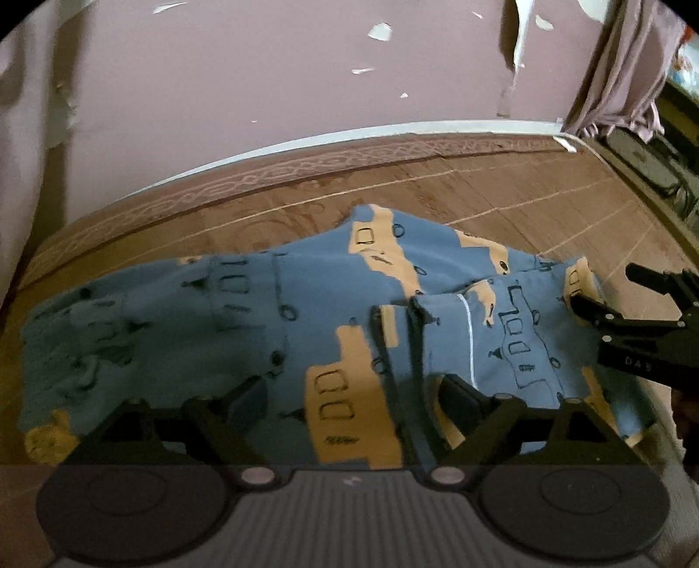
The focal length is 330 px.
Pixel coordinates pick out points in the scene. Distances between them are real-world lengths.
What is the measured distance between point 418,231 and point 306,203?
0.09 m

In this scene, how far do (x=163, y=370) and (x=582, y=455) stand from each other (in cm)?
17.2

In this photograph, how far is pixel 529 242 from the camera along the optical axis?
0.899ft

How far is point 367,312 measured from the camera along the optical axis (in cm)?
18.8

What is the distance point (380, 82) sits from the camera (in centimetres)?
30.8

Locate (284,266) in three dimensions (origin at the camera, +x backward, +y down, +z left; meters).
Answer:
(-0.181, -0.021, 0.038)

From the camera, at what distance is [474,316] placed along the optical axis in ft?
0.64

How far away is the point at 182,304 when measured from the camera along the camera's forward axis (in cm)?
15.2

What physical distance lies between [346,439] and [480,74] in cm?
48.6

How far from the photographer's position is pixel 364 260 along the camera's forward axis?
0.20 m

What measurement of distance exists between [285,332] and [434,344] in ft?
0.27

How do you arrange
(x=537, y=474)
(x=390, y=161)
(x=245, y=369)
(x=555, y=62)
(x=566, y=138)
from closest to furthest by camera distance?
(x=537, y=474) → (x=245, y=369) → (x=390, y=161) → (x=555, y=62) → (x=566, y=138)

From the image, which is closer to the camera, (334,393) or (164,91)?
(334,393)

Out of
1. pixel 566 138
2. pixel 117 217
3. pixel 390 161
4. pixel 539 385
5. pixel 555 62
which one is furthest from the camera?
pixel 566 138

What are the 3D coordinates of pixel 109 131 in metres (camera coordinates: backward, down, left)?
(-0.191, -0.149, 0.208)

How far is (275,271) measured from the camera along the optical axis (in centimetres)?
17.8

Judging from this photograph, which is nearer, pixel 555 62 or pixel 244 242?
pixel 244 242

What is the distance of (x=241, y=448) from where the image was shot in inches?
2.82

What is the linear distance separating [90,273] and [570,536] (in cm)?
27.9

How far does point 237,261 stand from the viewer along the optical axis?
0.571ft

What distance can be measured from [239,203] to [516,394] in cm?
24.1

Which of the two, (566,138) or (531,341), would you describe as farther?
(566,138)

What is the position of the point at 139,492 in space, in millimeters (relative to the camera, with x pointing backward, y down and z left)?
(-45, 36, 41)
